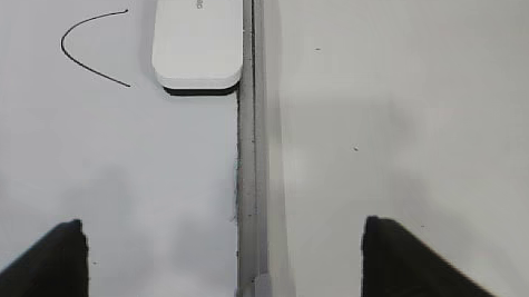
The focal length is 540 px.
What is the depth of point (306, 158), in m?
0.363
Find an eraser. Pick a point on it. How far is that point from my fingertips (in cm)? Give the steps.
Where the fingertips would meet: at (222, 255), depth: about 12.1 cm
Eraser: at (196, 25), depth: about 38.4 cm
Ahead = object depth - fingertip depth = 38.4 - 12.1 = 26.3 cm
Right of the fingertips: about -2.1 cm
Down from the fingertips: about -10.7 cm
Distance = sqrt(ahead^2 + right^2 + down^2) = sqrt(26.3^2 + (-2.1)^2 + (-10.7)^2) = 28.5 cm
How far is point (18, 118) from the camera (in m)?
0.371
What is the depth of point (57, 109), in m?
0.375
